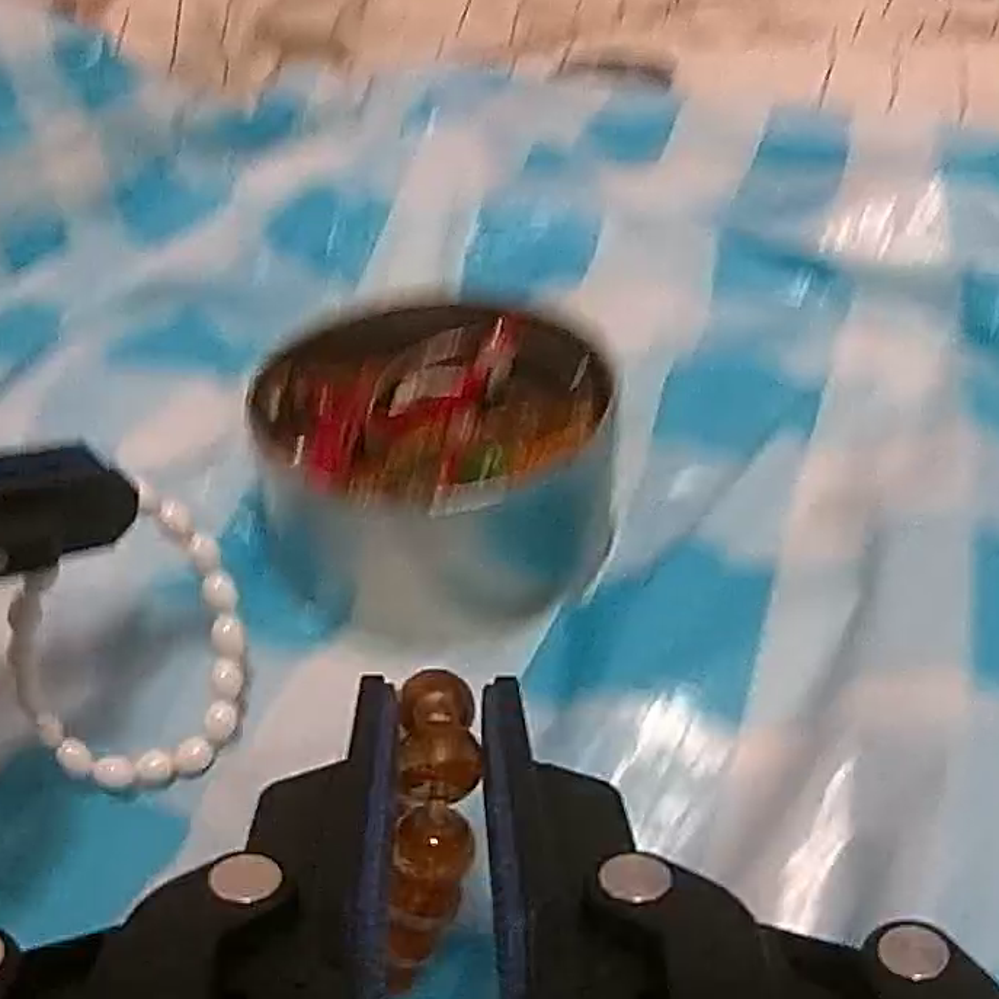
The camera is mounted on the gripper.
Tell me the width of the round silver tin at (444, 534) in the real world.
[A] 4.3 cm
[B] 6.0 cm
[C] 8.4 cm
[C] 8.4 cm

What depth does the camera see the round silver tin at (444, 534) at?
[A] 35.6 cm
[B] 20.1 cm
[B] 20.1 cm

